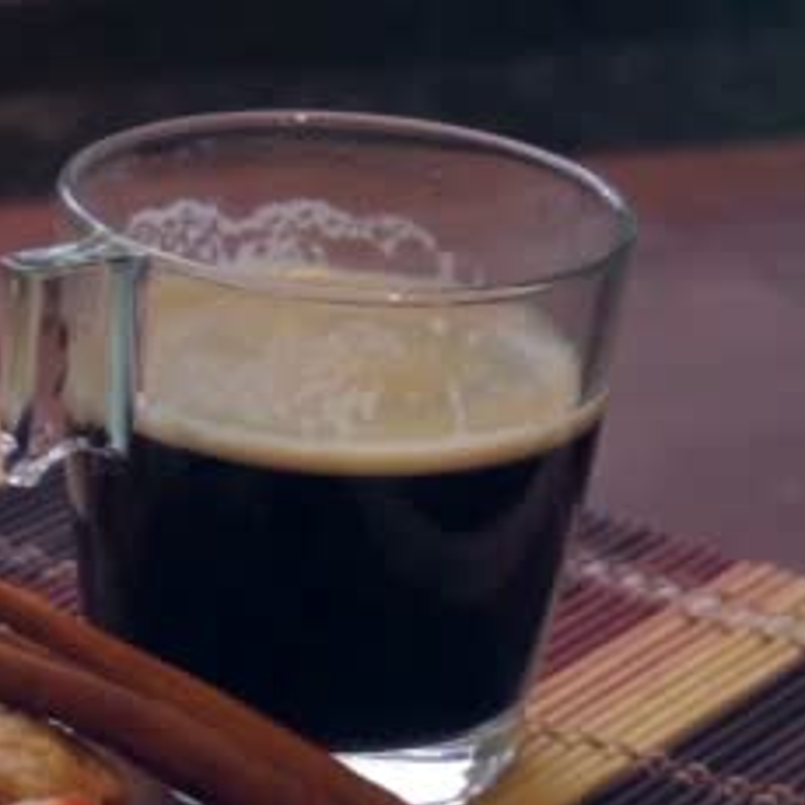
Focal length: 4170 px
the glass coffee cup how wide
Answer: 6.9cm
